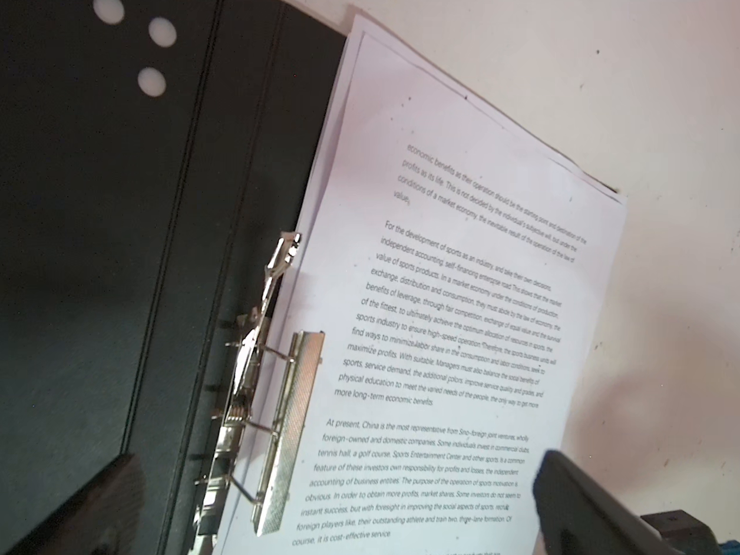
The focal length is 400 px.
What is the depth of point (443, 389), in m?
0.206
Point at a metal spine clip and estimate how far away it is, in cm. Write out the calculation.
Position in the image: (303, 357)
Opposite edges: (224, 402), (304, 421)
Apparent size = √((304 - 224)² + (421 - 402)²) = 82 px
Real size ≈ 3.0 cm
Distance from the camera = focal length × real size / apparent size = 400 × 3.0 / 82 = 14.6 cm
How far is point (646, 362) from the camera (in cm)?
30.8
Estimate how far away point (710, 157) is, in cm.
30.5
